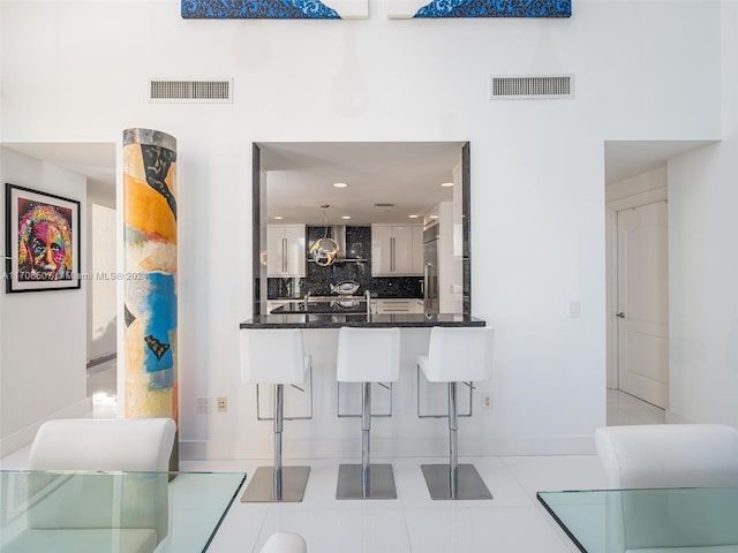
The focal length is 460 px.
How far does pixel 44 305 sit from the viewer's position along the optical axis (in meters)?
3.82

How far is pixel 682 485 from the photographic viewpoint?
60.3 inches

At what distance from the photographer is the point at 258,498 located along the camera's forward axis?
107 inches

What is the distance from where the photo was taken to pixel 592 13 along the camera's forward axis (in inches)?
130

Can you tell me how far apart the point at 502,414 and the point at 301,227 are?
5.98m

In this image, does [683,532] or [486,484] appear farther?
[486,484]

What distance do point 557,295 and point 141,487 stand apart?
287cm

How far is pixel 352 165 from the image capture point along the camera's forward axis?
407 centimetres

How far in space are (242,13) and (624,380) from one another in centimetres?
504

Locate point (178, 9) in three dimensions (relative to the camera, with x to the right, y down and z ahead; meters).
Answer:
(-1.36, -1.90, 3.27)

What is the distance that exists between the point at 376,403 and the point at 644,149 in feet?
9.24

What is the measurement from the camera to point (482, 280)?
3.35 meters

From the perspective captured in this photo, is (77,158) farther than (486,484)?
Yes

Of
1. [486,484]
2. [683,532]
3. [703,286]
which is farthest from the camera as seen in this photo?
[703,286]

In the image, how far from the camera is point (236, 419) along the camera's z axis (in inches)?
131

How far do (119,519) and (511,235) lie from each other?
2.85m

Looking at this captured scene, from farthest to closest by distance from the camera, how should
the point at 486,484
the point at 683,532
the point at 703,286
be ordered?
the point at 703,286, the point at 486,484, the point at 683,532

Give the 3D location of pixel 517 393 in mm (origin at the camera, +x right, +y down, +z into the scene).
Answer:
(1086, 858, 3365)

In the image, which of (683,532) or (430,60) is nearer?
(683,532)

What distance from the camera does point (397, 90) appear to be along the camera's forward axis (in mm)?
3303

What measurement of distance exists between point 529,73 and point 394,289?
5852mm

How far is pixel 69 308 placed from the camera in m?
4.15

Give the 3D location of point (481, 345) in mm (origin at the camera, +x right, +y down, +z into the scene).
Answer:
(692, 422, 2826)
